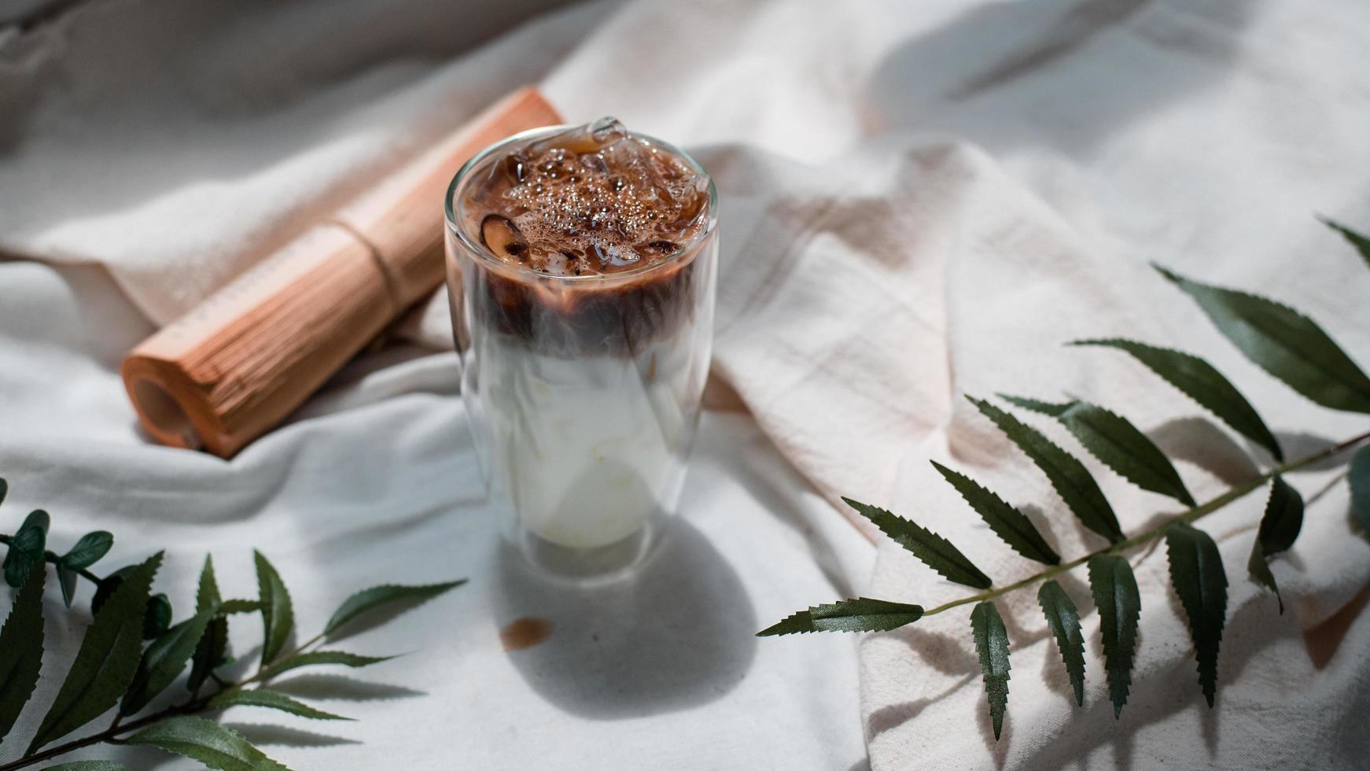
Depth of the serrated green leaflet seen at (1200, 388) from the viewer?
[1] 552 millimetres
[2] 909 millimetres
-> 1
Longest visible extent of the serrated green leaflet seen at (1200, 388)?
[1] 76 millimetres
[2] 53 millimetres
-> 1
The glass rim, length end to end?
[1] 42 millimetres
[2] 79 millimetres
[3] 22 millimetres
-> 2
